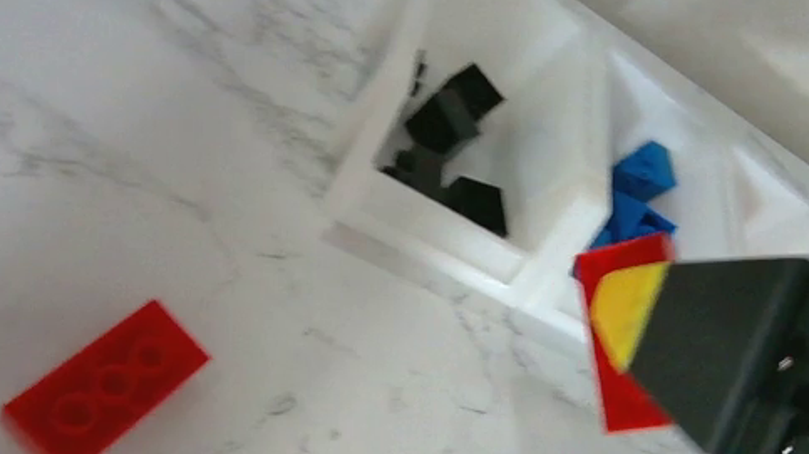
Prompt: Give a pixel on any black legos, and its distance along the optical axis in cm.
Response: (446, 113), 36.3 centimetres

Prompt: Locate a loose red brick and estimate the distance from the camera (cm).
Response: (108, 382), 22.8 centimetres

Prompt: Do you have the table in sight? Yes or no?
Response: Yes.

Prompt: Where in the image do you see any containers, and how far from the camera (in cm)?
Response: (404, 232), 31.2 centimetres

